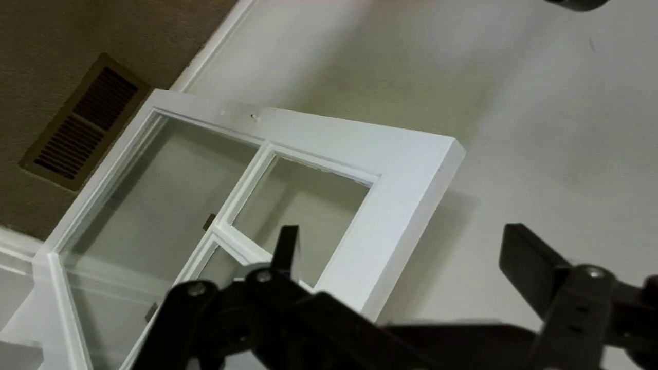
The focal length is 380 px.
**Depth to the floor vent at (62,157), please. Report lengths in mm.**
Looks like 942 millimetres.

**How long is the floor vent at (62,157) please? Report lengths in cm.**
It measures roughly 33.5 centimetres.

